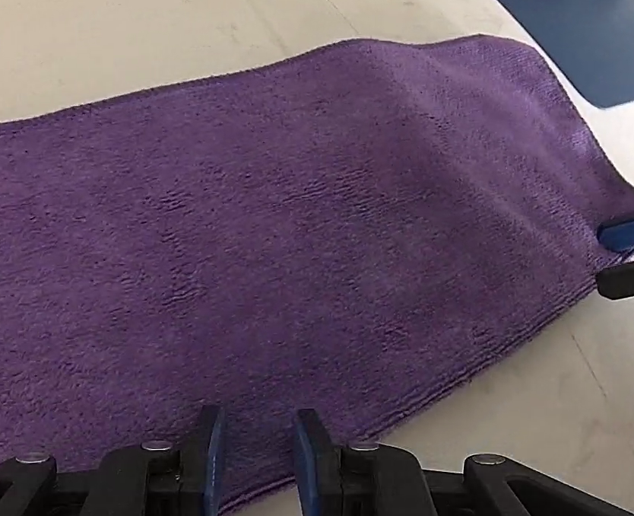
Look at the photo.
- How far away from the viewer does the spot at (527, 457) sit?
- Maybe 19.7cm.
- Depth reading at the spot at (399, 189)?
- 22.7cm.
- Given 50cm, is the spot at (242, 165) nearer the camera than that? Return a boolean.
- true
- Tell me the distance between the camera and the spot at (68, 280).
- Close to 16.3cm.
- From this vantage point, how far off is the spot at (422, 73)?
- Maybe 27.1cm.
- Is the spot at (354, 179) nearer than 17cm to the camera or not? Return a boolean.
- false
